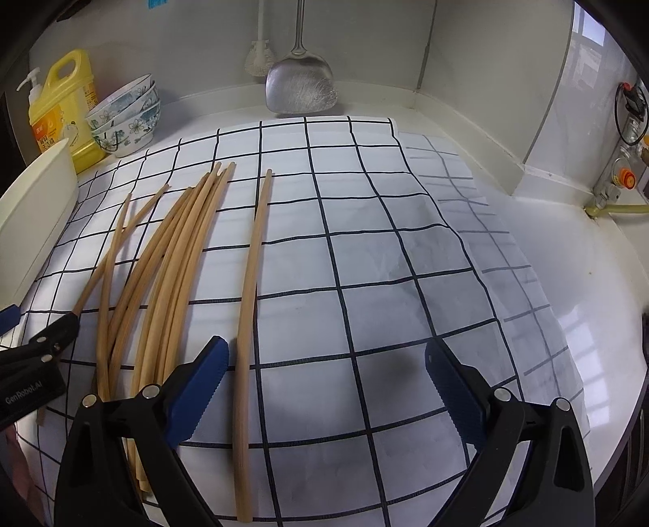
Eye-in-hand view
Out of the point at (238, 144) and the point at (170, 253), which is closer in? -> point at (170, 253)
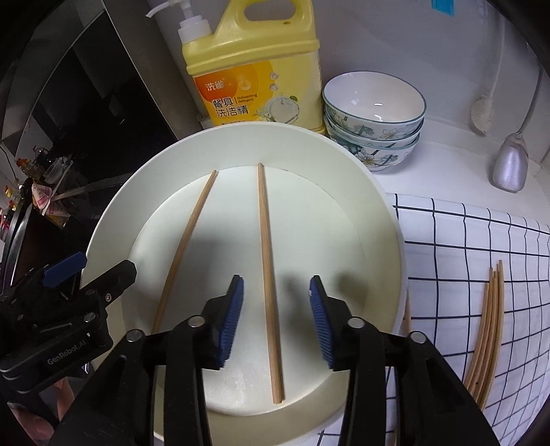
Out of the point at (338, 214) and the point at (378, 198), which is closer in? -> point at (378, 198)
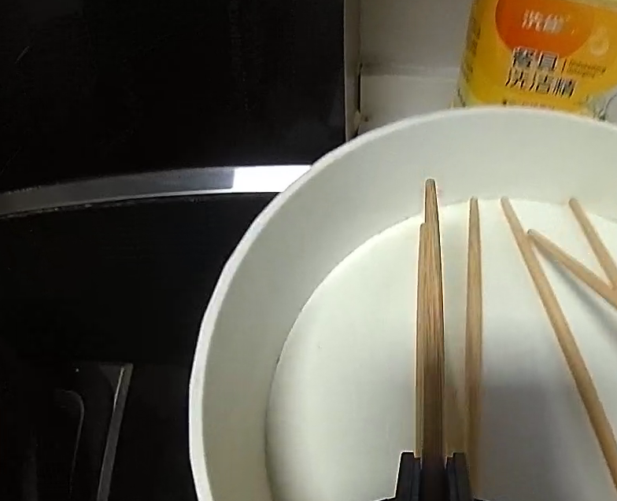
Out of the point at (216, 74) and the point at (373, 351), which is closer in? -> point at (373, 351)
